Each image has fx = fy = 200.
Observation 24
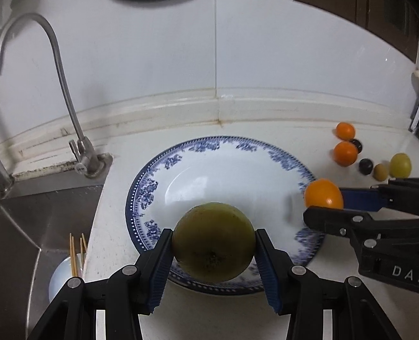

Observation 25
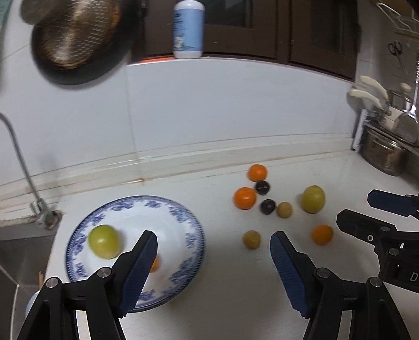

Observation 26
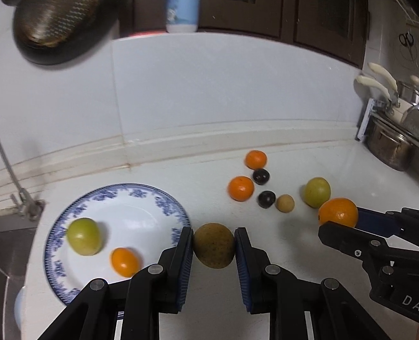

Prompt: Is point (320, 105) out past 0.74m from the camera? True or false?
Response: False.

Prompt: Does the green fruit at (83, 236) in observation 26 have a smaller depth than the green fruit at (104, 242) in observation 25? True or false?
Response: True.

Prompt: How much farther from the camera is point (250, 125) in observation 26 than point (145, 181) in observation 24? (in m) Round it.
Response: 0.21m.

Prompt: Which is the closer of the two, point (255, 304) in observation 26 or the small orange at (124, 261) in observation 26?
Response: Point (255, 304) in observation 26.

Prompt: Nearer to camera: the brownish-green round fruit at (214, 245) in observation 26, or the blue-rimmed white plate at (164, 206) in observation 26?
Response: The brownish-green round fruit.

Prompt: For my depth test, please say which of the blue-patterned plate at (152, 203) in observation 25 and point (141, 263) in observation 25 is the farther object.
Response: The blue-patterned plate at (152, 203) in observation 25.

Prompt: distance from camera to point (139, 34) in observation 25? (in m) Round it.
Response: Approximately 0.33m.

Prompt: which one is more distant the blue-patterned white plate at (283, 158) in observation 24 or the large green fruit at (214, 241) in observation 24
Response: The blue-patterned white plate.

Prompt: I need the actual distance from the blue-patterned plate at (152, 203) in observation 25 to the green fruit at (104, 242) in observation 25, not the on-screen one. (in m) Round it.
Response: Approximately 0.12m.

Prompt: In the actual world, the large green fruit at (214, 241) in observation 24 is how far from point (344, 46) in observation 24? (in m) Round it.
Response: Approximately 0.45m.

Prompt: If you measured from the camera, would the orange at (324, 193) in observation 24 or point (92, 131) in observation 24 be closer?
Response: The orange at (324, 193) in observation 24.

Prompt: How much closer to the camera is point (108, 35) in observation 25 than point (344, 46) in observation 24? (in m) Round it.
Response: 0.04m.

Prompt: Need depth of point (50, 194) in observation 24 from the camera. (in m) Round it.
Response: Approximately 0.25m.

